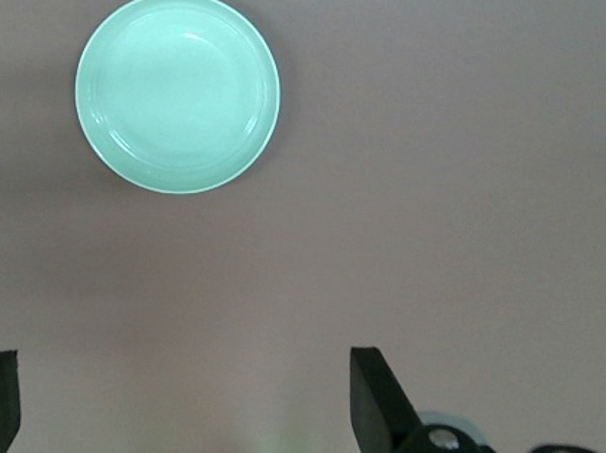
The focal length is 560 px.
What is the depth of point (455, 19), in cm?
54.7
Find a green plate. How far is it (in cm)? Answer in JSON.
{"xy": [178, 79], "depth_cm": 56.1}
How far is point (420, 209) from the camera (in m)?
0.600
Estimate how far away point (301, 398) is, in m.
0.664
